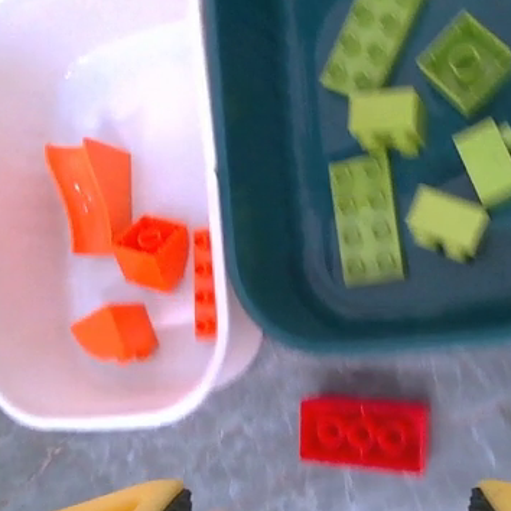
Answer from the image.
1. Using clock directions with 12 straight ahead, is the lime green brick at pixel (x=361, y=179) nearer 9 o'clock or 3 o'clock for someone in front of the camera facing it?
9 o'clock
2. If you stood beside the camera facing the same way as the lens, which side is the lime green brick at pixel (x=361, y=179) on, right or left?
right
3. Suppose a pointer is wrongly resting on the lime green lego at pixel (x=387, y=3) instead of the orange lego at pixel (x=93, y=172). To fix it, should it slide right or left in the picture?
left
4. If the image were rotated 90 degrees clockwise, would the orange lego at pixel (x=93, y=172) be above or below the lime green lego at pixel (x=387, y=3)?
above
